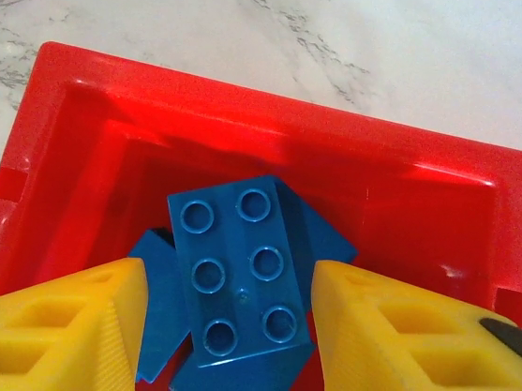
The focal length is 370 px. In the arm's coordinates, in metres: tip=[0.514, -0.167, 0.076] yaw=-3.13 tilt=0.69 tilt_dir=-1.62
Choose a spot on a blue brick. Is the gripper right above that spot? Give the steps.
Blue brick: at (245, 307)
Spot straight below the gripper: (229, 276)
Error right in the picture ≈ 0.004 m
Error up in the picture ≈ -0.008 m
Picture right, in the arm's axes = (cos(yaw), sin(yaw)) = (cos(-3.13), sin(-3.13)) = (-1.000, -0.012)
Picture up, in the arm's axes = (-sin(yaw), cos(yaw)) = (0.012, -1.000)
Move = error right × picture right + error up × picture up = 0.004 × (-1.000, -0.012) + (-0.008) × (0.012, -1.000) = (-0.004, 0.008) m
Goal = tip + move = (0.514, -0.167) + (-0.004, 0.008) = (0.510, -0.159) m
Length of the move = √((-0.004)² + 0.008²) = 0.009 m
Lined up (within 0.02 m)? 0.009 < 0.02, so yes
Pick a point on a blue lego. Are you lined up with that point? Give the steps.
Blue lego: at (166, 323)
Spot straight below the gripper: (229, 276)
Error right in the picture ≈ -0.020 m
Error up in the picture ≈ -0.018 m
Picture right, in the arm's axes = (cos(yaw), sin(yaw)) = (cos(-3.13), sin(-3.13)) = (-1.000, -0.012)
Picture up, in the arm's axes = (-sin(yaw), cos(yaw)) = (0.012, -1.000)
Move = error right × picture right + error up × picture up = -0.020 × (-1.000, -0.012) + (-0.018) × (0.012, -1.000) = (0.020, 0.018) m
Goal = tip + move = (0.514, -0.167) + (0.020, 0.018) = (0.534, -0.149) m
Length of the move = √(0.020² + 0.018²) = 0.027 m
Lined up (within 0.02 m)? 0.027 ≥ 0.02, so no
